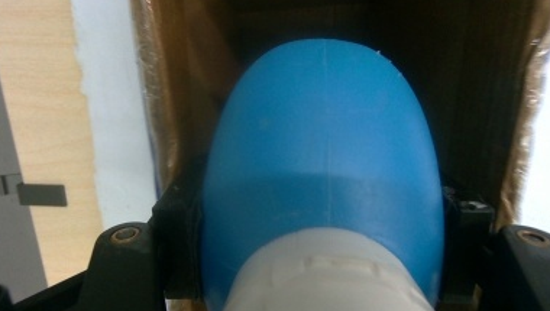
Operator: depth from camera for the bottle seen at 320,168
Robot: 7.0 cm.
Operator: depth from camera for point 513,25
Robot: 8.1 cm.
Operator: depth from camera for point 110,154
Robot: 26.8 cm.
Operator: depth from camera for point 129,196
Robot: 27.7 cm.
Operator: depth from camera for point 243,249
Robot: 6.9 cm.
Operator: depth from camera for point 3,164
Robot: 29.2 cm.
